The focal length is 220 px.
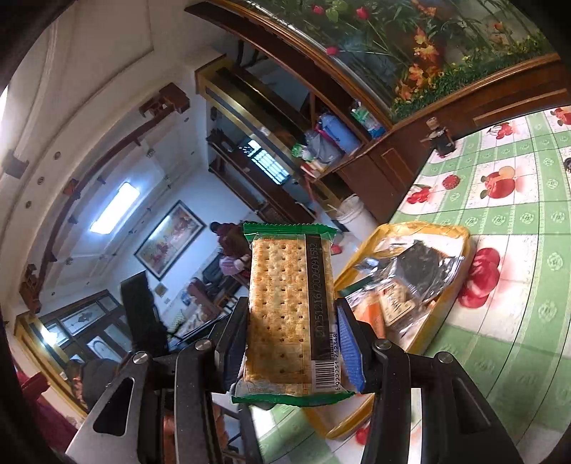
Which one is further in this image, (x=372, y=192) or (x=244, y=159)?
(x=244, y=159)

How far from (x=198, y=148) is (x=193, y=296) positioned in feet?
10.317

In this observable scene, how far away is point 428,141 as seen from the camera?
1.016m

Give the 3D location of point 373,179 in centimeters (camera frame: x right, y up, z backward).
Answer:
(58.9, 47.6, -145.6)

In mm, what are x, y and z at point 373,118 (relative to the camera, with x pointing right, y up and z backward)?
(531, 830, -1185)

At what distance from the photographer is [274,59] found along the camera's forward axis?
3.834 feet

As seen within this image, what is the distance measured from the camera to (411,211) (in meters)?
0.393

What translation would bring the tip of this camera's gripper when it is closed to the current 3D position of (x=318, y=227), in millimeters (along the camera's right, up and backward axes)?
(16, 48, -9)

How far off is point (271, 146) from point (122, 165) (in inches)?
89.57

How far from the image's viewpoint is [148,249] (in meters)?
4.569

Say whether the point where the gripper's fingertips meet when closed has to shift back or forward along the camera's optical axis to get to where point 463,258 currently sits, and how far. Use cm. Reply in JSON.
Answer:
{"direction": "forward", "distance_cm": 4.3}

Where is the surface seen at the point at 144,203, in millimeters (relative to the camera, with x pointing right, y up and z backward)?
(-3224, 936, -3983)

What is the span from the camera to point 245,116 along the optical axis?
6.390ft

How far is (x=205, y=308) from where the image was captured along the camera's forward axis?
419.0cm

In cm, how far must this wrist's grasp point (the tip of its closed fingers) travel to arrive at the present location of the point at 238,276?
370.8

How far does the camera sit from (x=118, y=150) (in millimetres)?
1562

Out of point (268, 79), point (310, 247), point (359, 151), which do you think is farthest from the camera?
point (268, 79)

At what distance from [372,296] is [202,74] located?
2.580 metres

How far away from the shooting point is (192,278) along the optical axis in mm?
4793

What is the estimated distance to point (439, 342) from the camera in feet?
0.586

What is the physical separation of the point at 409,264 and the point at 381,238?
15.0 cm

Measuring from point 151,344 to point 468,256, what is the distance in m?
0.331

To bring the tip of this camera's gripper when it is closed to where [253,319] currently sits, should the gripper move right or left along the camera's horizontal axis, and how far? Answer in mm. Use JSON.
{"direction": "left", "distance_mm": 20}

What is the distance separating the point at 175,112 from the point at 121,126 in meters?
1.075

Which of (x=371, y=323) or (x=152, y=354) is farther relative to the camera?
(x=371, y=323)

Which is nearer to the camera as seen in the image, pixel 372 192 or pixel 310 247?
pixel 310 247

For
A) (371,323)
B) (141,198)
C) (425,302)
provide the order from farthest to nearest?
1. (141,198)
2. (371,323)
3. (425,302)
